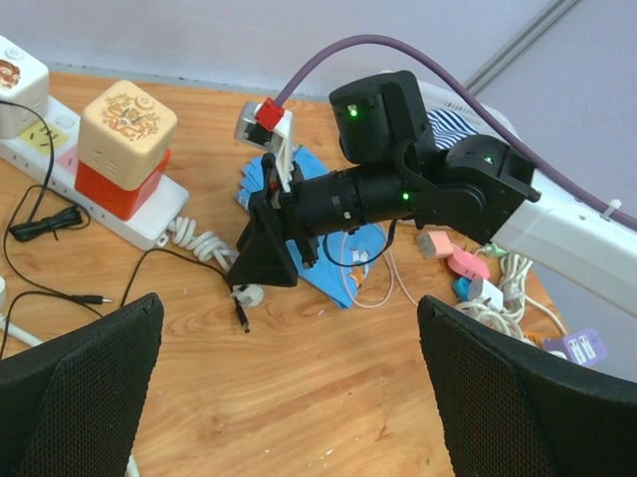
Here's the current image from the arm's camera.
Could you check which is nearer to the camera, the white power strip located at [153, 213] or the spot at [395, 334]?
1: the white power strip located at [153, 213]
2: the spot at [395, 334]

1

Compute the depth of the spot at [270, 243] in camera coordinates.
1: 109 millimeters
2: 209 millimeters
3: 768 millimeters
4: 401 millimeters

4

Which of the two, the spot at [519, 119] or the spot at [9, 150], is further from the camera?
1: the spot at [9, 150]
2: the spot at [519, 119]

2

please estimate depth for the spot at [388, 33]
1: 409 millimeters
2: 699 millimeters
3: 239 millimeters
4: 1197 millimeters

2

